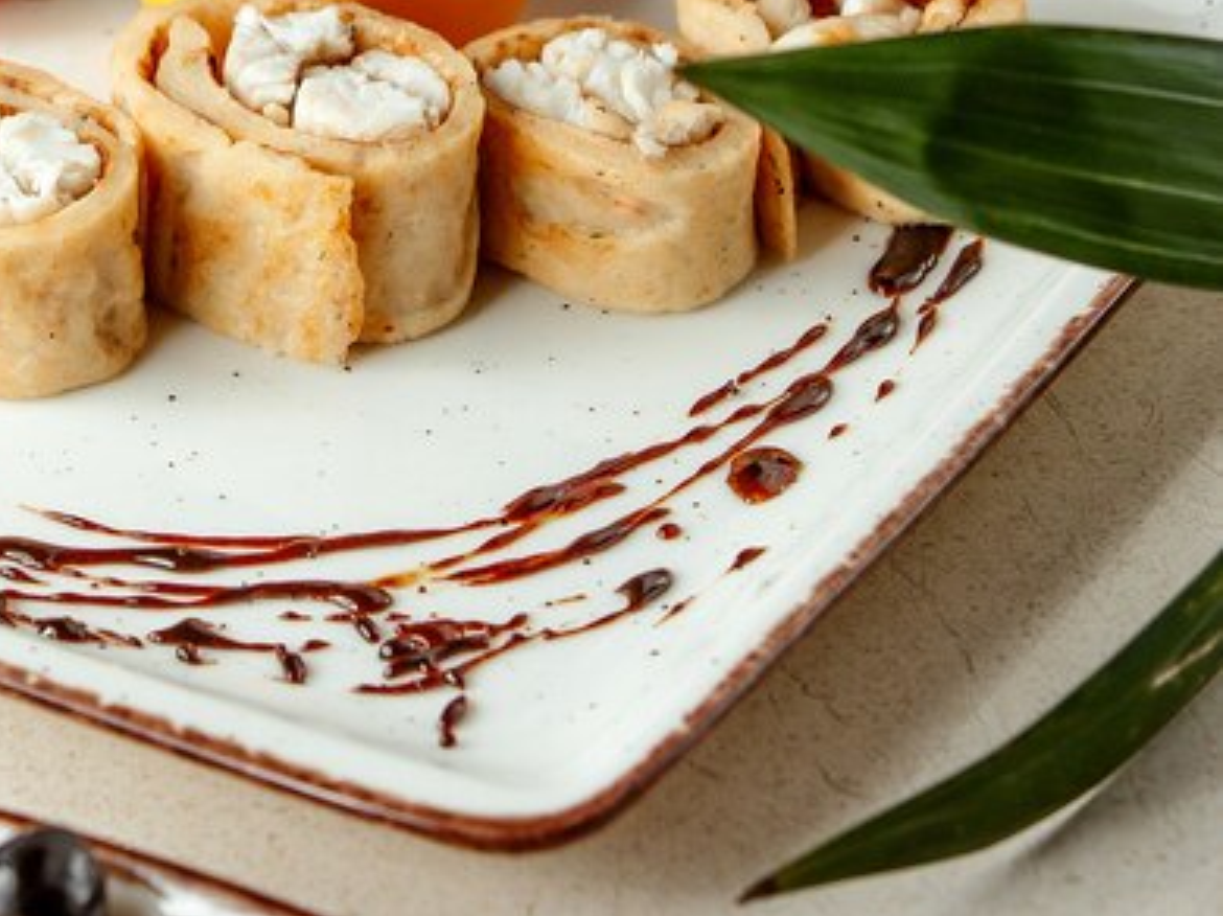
Query: Determine whether point (x=487, y=415) is located at a distance greater than 37 cm from the camera. Format: JSON
Result: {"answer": true}
Query: What is the depth value of the crepe roll at (x=305, y=170)? In cm, please. Format: JSON
Result: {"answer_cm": 66.3}
Query: If I drew a straight line from point (x=1095, y=89) to the crepe roll at (x=305, y=170), how long would it be? In cm, please. Format: JSON
Result: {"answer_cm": 12.1}
Query: Depth of point (x=1095, y=89) from the viewer? In cm, please. Format: JSON
Result: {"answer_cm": 59.4}
Query: Could you estimate how far point (x=713, y=522) is from the camera? In cm, please. Format: JSON
Result: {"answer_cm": 64.9}
Query: Would you say point (x=243, y=428) sits under 100 cm away from the camera? Format: JSON
Result: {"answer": true}
